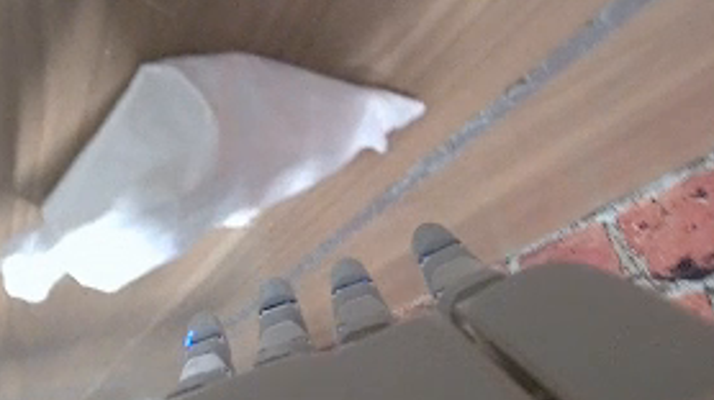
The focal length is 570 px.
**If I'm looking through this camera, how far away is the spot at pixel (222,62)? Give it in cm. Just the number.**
14.5

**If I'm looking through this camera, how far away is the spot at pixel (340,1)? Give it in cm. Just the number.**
15.5

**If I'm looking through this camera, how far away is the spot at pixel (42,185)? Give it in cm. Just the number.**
17.3

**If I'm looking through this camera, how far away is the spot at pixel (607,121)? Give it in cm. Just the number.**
32.3

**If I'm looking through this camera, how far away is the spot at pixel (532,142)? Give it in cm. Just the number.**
31.2

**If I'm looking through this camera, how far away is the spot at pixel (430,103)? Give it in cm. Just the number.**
23.1

